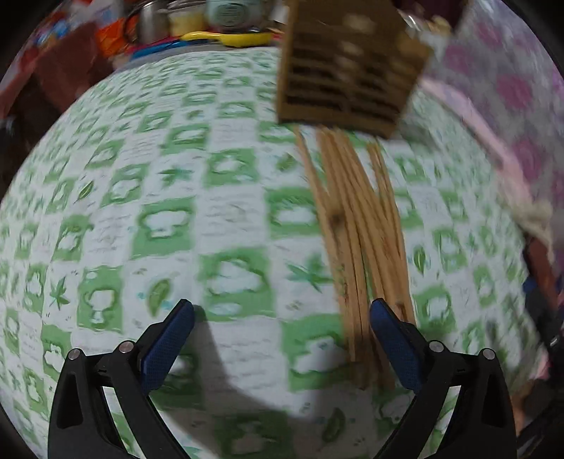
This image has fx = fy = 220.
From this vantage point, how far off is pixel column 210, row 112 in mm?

200 millimetres

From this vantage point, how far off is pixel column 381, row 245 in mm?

147 millimetres

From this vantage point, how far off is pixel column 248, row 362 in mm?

102 millimetres

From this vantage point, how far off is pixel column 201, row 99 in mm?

214 millimetres

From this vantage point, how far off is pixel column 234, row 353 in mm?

103 millimetres

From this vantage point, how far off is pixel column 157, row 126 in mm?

181 millimetres

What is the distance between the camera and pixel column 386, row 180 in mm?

182 millimetres

